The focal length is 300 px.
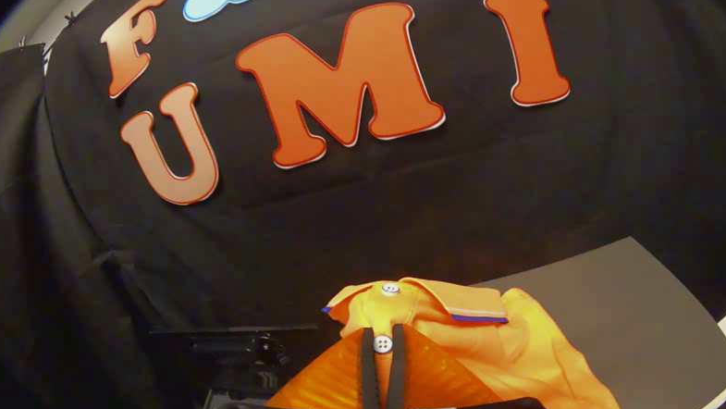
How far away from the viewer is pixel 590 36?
16.85 inches

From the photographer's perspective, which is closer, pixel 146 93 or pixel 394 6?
pixel 394 6

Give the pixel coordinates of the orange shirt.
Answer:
[486, 340]

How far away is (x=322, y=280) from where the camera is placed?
0.770m

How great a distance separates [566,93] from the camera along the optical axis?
1.667 ft

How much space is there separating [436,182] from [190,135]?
0.599 metres

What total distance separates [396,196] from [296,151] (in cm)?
24.5

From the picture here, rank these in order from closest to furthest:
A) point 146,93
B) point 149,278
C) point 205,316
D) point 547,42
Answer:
point 547,42 → point 146,93 → point 149,278 → point 205,316

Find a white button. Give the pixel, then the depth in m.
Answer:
[383,343], 0.120 m

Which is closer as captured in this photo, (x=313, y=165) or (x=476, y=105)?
(x=476, y=105)

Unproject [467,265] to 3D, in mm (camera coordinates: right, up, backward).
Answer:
(264, -179, -714)

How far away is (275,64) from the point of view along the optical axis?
54.0 centimetres

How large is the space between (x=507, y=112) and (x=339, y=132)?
0.359m

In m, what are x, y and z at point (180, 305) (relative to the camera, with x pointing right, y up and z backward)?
(-0.637, -0.400, -0.829)

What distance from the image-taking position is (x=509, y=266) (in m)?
0.708

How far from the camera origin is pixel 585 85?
0.489 meters

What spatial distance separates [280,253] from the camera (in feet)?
2.440

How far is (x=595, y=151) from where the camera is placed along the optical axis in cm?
55.4

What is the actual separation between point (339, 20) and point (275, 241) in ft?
1.987
